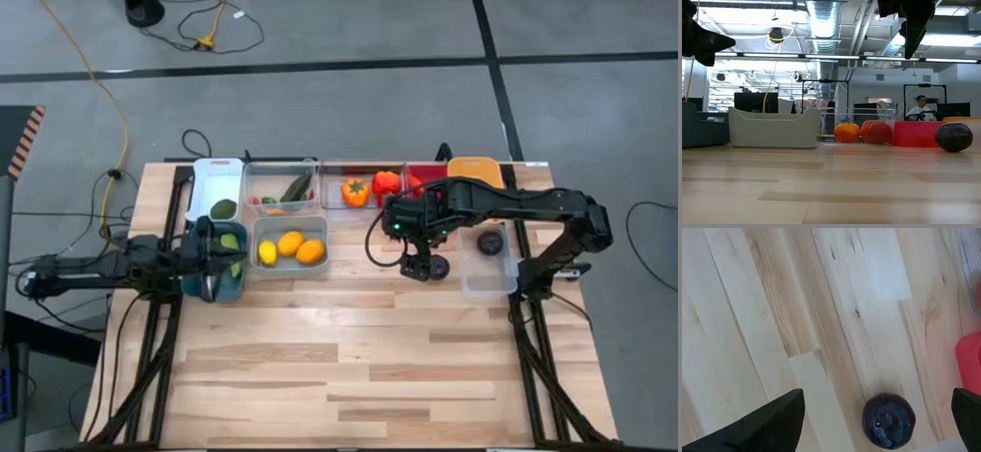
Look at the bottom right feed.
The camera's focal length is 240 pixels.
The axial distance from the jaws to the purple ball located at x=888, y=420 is 13.2 cm.
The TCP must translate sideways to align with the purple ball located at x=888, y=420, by 2.6 cm right.
